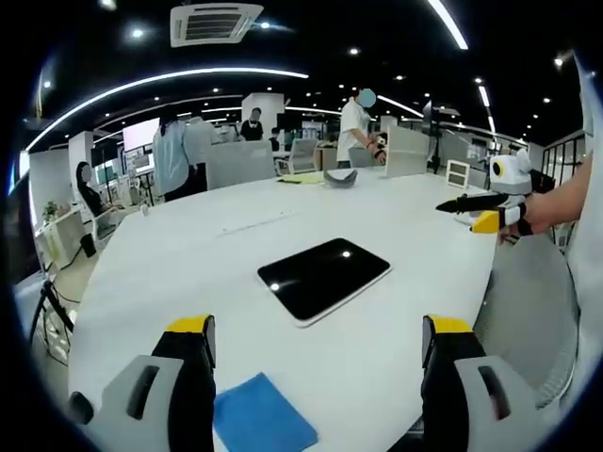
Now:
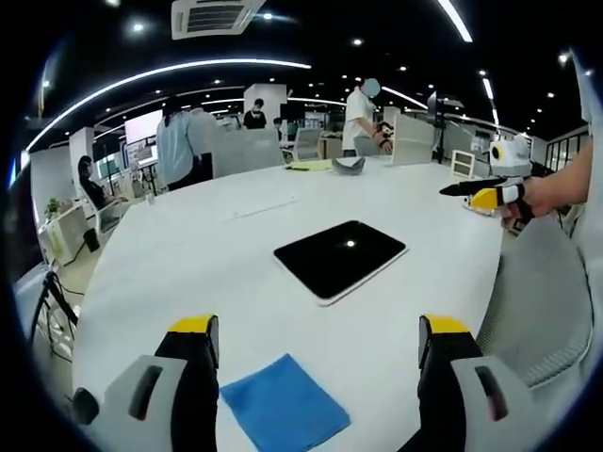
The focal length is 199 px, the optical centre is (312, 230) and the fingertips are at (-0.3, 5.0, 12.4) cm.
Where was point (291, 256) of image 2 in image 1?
[275, 275]
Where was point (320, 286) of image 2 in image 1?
[299, 307]
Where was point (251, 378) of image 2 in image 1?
[228, 392]
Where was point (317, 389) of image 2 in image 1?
[289, 408]
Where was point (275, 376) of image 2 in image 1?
[250, 392]
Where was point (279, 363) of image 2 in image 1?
[254, 381]
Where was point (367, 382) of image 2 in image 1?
[340, 402]
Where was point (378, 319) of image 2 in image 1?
[355, 341]
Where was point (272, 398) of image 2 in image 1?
[247, 412]
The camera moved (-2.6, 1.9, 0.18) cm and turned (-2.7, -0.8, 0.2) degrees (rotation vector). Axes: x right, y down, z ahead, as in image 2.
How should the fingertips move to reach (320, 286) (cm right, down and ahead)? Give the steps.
Match in image 1: (299, 307)
Lens distortion: small
With the camera's turn undone = (299, 307) rotated by (2.7, 0.8, -0.2) degrees = (302, 296)
Disparity in x = 302 − 320 = -18 px
Pixels from centre = 302 − 312 = -10 px
Depth = (focal length × move right − pixels from centre × move ahead) / disparity = (199 × (-2.6) − (-10) × 0.18) / (-18) = (-517.4 − (-1.8)) / (-18) = -515.6 / (-18) = 28.6 cm
Right of the camera ≈ 1.2 cm
Down from the camera ≈ 8.3 cm
From the fingertips = (right, down, depth) − fingertips = (1.2, 8.3, 28.6) − (-0.3, 5.0, 12.4) = (1.5, 3.3, 16.2) cm
Would the fingertips close on that exact spot? no
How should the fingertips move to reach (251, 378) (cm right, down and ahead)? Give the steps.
Match in image 1: (228, 392)
Lens distortion: too large to triangulate
Depth ≈ 15.7 cm
Right of the camera ≈ -6.4 cm
Down from the camera ≈ 15.3 cm
From the fingertips = (right, down, depth) − fingertips = (-6.4, 15.3, 15.7) − (-0.3, 5.0, 12.4) = (-6.1, 10.3, 3.3) cm
Would the fingertips close on that exact spot? no
